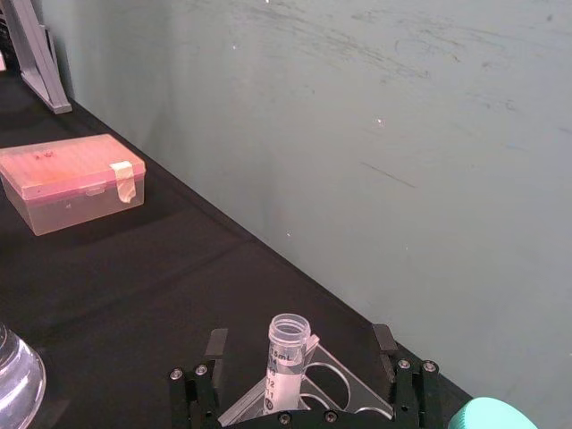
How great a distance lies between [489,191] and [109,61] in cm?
120.8

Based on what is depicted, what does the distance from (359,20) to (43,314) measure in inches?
24.06

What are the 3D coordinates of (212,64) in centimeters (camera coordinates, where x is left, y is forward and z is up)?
(17.7, 85.5, 36.7)

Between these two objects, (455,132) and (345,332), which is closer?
(345,332)

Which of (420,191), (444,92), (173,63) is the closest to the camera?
(444,92)

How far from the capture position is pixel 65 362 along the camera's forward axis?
0.263m

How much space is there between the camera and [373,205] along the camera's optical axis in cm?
69.6

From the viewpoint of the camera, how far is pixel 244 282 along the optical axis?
35.2cm

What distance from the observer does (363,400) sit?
0.192m

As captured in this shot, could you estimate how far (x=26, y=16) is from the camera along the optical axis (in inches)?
19.03

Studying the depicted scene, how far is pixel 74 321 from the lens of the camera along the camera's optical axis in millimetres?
289

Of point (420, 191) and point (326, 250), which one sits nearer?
point (420, 191)

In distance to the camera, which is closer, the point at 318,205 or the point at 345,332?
the point at 345,332

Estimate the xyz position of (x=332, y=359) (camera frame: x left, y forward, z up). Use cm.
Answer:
(-2.8, 20.4, -8.4)

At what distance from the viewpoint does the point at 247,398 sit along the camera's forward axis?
173mm

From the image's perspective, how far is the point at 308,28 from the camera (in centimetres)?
66.1

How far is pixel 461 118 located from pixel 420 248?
0.803ft

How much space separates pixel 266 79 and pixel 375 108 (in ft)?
0.871

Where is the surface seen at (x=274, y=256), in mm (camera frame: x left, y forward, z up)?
(11, 388, -45)

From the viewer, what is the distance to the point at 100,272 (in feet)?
1.085

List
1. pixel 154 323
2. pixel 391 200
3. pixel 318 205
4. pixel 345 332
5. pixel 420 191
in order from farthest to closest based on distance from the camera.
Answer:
pixel 318 205 > pixel 391 200 > pixel 420 191 > pixel 345 332 > pixel 154 323

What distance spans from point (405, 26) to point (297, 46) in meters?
0.218

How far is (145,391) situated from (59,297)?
119 mm
